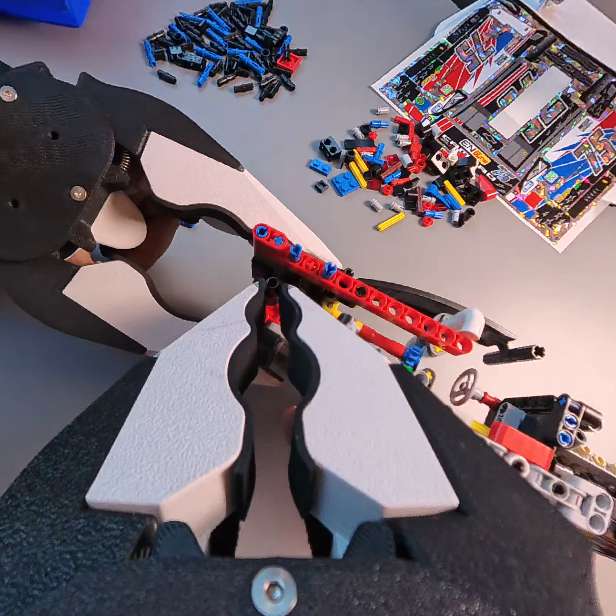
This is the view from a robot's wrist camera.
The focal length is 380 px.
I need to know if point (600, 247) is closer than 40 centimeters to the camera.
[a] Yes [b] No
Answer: a
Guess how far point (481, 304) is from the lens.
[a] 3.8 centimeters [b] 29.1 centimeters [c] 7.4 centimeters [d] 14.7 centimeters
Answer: b
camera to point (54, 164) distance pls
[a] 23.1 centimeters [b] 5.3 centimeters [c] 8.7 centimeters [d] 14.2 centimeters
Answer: d
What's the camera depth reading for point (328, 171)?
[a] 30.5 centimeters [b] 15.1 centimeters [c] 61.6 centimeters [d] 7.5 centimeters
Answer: a
